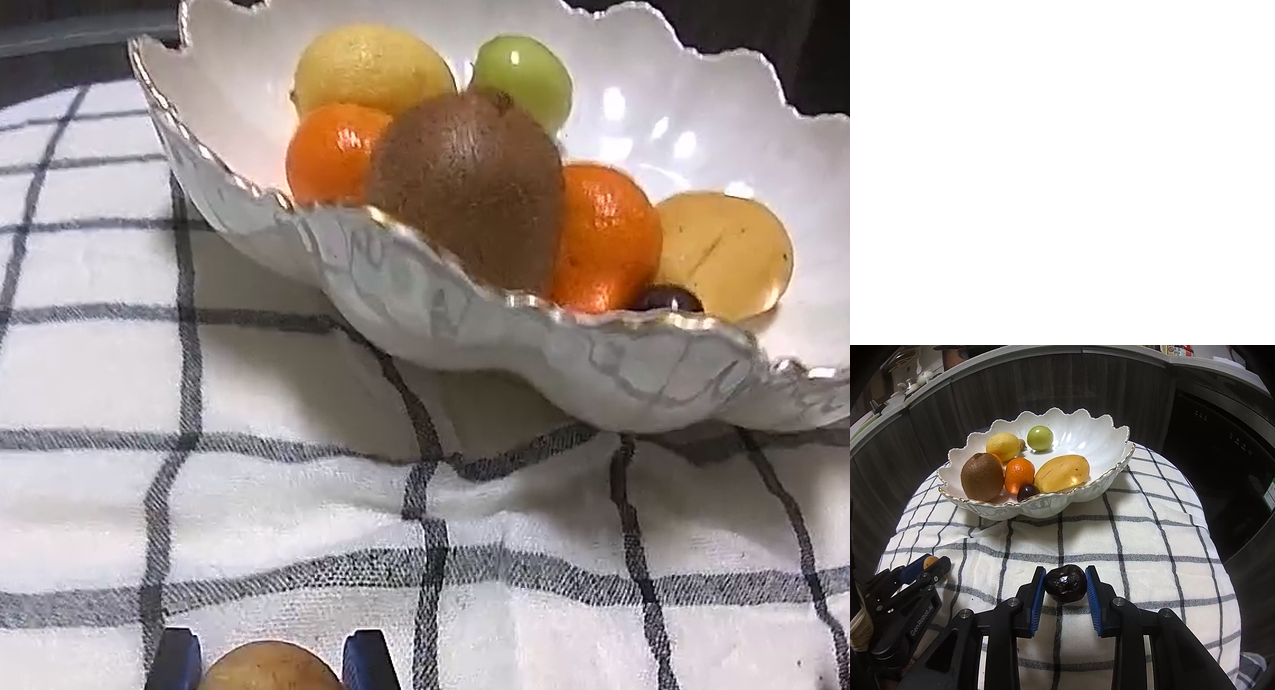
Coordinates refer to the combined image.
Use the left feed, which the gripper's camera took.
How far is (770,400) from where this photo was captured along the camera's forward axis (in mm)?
144

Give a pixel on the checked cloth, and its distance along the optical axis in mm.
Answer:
[11,499], 139 mm

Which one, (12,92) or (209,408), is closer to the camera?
(209,408)

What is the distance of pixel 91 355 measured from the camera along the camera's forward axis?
0.179 meters

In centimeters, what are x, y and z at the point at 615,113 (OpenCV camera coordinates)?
(9.9, -11.7, 32.4)

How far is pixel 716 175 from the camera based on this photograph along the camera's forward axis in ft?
0.980

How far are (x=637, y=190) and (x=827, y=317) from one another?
0.090 metres

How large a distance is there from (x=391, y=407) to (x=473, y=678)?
76 millimetres

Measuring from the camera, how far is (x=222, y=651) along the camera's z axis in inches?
4.75

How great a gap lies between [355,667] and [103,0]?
731 mm

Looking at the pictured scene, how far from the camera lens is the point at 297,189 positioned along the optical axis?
8.31 inches

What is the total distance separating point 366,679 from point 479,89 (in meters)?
0.132

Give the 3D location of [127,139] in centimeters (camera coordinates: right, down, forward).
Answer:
(-12.9, -9.9, 28.5)

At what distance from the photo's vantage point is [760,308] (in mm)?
215

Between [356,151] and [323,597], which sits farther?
[356,151]

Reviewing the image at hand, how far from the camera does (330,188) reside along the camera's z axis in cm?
20.6

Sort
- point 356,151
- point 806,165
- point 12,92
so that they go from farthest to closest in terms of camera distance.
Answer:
point 12,92 → point 806,165 → point 356,151

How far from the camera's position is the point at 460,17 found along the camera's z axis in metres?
0.324
